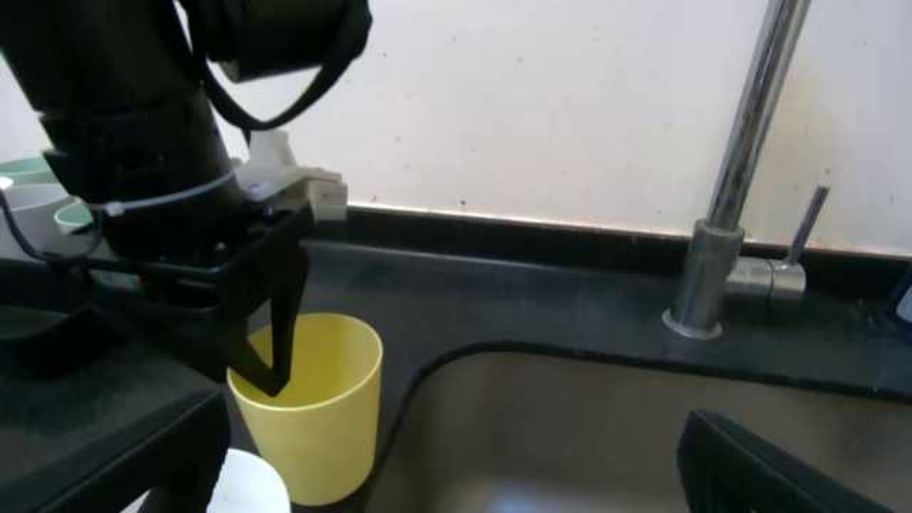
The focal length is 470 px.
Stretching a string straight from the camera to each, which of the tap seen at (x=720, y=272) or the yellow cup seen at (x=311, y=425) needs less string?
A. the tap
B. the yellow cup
B.

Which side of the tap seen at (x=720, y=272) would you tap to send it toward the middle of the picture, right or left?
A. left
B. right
B.

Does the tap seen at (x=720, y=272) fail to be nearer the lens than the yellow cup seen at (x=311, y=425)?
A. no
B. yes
B.

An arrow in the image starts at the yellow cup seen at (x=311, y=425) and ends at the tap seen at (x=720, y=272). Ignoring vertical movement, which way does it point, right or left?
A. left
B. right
B.

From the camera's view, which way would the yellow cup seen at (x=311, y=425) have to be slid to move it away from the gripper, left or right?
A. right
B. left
B.

